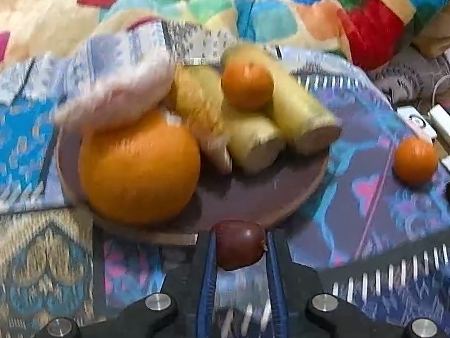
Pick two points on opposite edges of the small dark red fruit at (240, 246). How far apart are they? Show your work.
Physical size ≈ 1.8 cm
Opposite edges: (239, 220), (242, 268)
Size in pixels = √((242 - 239)² + (268 - 220)²) = 48 px
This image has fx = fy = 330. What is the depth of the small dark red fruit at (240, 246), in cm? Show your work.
Distance = focal length · physical size / size in pixels = 330 · 1.8 / 48 = 12.4 cm
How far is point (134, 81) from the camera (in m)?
0.140
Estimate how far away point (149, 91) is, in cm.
14.9
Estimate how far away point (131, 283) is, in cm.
16.0
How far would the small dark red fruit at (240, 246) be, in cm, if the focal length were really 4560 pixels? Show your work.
Distance = focal length · physical size / size in pixels = 4560 · 1.8 / 48 = 171.0 cm
